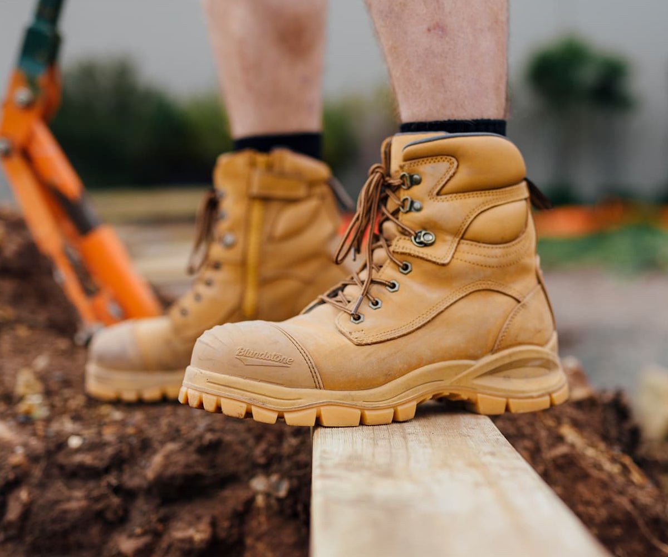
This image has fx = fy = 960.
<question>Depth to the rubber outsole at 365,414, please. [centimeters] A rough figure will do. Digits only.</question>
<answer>78</answer>
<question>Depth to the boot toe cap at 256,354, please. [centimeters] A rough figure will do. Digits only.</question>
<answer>78</answer>
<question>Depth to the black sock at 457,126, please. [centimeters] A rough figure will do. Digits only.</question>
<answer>81</answer>
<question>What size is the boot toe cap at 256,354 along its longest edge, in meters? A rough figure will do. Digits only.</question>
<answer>0.10</answer>
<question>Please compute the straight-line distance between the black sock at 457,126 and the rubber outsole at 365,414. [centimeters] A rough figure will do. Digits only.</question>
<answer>25</answer>
